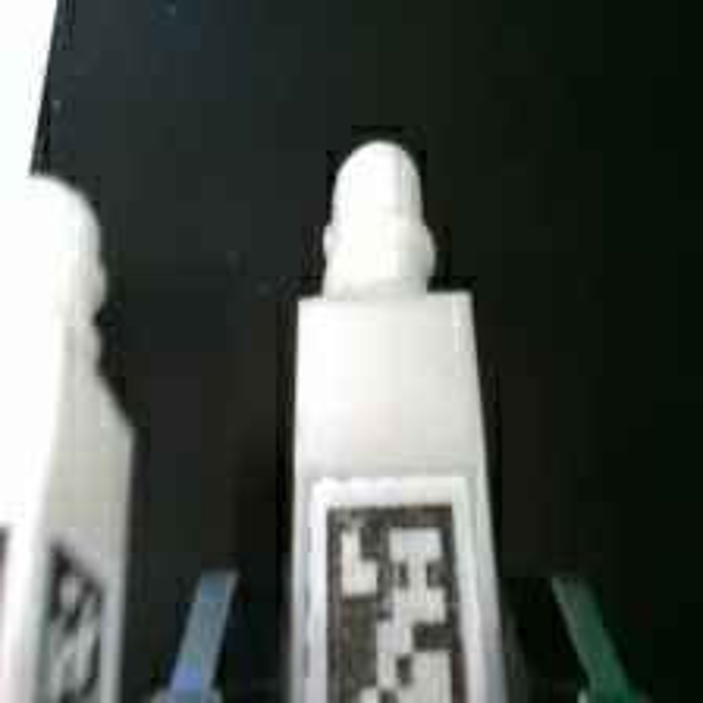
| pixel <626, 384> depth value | 11.7 centimetres |
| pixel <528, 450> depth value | 11.3 centimetres |
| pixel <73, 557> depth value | 8.9 centimetres |
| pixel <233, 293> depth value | 12.7 centimetres |
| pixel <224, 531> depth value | 10.9 centimetres |
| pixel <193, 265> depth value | 13.0 centimetres |
